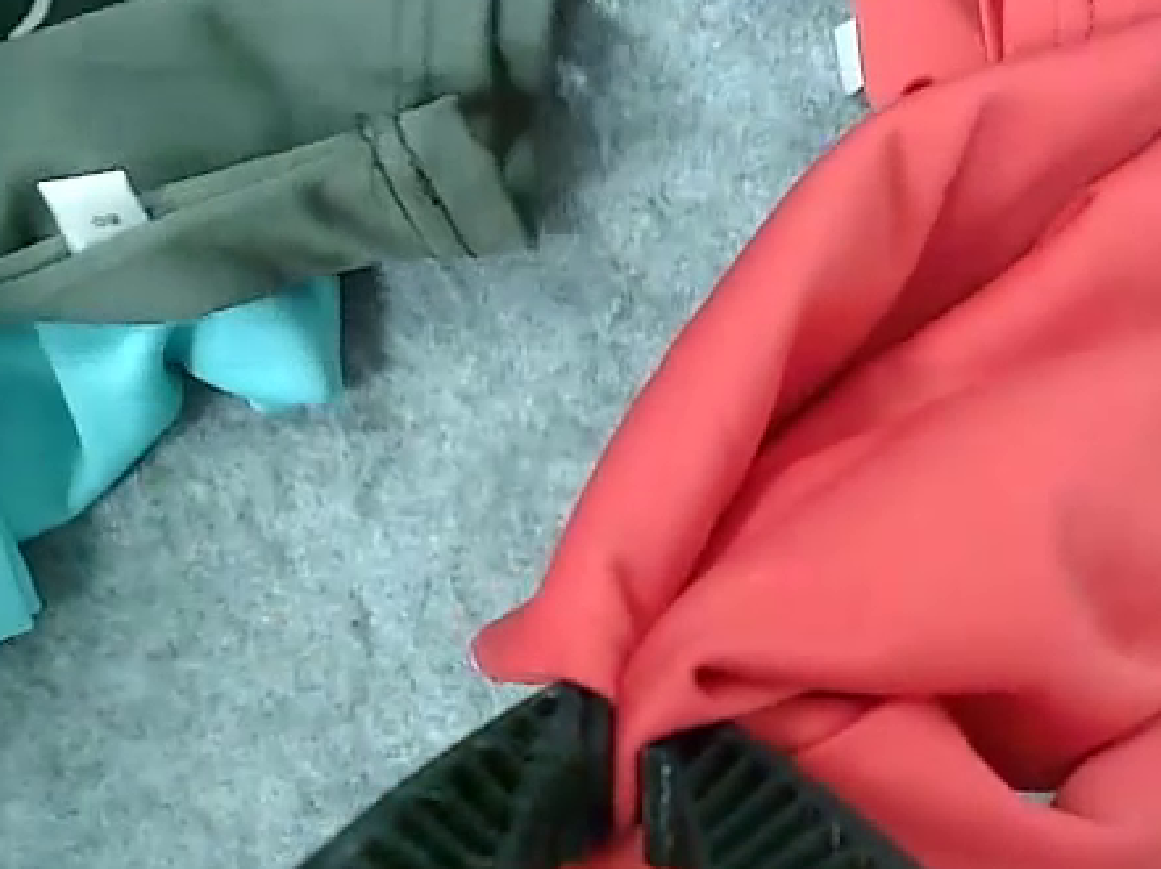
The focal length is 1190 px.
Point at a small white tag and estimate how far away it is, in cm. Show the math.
Position in the image: (96, 204)
Endpoints: (54, 219), (129, 186)
Size in the image = sqrt((129 - 54)^2 + (219 - 186)^2) = 82 px
Physical size ≈ 1.5 cm
Distance = focal length * physical size / size in the image = 1190 * 1.5 / 82 = 21.8 cm
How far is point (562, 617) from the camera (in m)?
0.14
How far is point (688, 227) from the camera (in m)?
0.26
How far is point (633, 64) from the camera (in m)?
0.26
